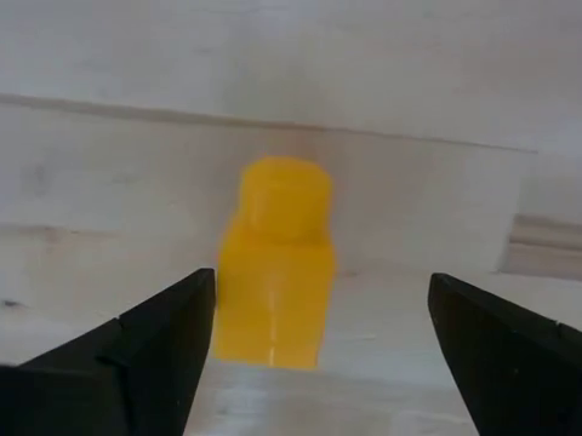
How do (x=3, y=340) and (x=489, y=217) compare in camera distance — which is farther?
(x=3, y=340)

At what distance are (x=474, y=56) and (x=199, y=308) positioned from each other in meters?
0.104

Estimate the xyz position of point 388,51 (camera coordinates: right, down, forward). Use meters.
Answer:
(0.028, -0.048, 0.115)

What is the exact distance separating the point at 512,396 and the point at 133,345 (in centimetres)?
6.9

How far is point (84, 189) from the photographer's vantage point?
131mm

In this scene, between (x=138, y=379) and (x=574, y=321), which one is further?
(x=574, y=321)

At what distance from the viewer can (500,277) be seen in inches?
5.50

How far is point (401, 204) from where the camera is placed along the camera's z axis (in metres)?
0.131

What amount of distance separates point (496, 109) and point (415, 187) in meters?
0.033

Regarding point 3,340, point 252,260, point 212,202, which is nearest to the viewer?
point 252,260

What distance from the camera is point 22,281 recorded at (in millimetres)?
144

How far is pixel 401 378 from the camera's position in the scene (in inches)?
6.15

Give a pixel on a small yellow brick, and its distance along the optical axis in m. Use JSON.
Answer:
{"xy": [280, 259], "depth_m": 0.109}

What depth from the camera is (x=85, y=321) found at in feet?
0.491

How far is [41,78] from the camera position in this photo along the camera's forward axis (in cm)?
11.9

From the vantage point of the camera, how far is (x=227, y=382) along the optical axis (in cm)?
15.9

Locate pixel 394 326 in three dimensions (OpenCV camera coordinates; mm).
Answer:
(39, 41, 148)
